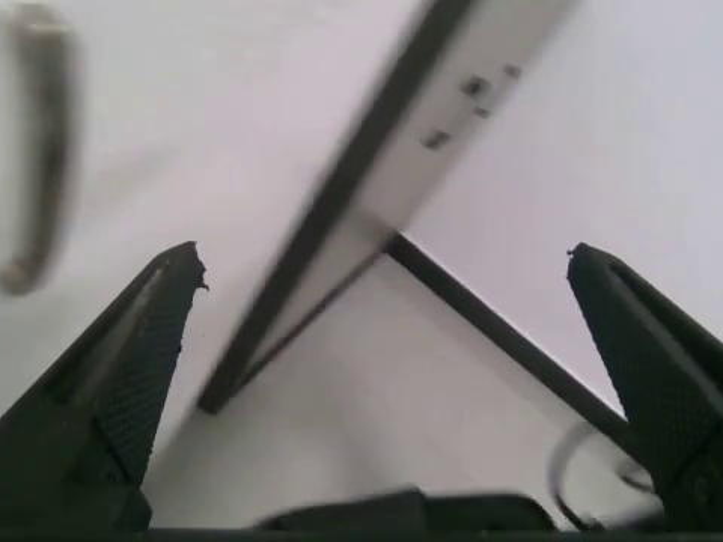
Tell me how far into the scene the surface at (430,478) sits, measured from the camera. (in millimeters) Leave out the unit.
912

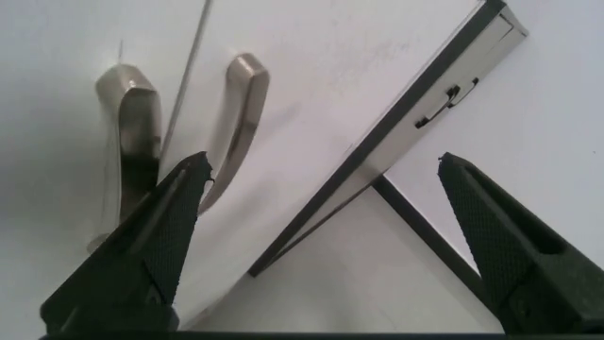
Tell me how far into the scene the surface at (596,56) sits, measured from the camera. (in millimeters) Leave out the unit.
643

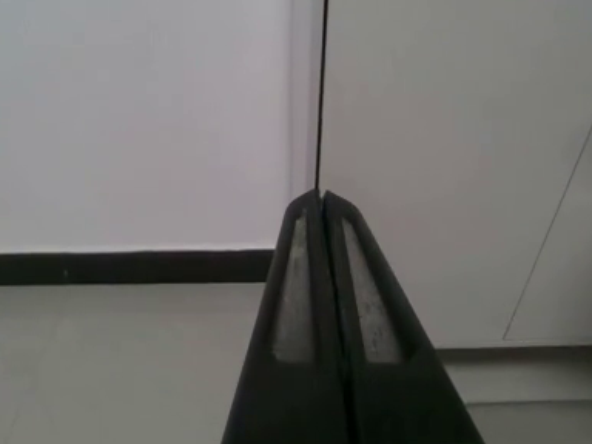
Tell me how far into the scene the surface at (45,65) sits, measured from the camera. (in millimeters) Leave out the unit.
563

